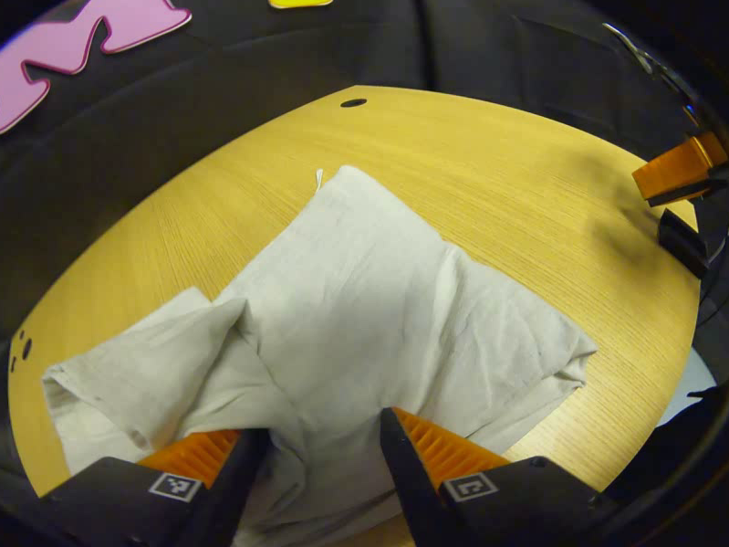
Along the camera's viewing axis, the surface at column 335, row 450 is 12 centimeters out.
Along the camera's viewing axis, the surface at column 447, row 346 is 15 centimeters out.
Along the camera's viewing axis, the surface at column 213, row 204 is 33 centimeters out.
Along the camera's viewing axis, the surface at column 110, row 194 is 33 centimeters out.
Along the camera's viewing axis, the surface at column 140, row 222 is 34 centimeters out.
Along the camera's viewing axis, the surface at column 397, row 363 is 15 centimeters out.
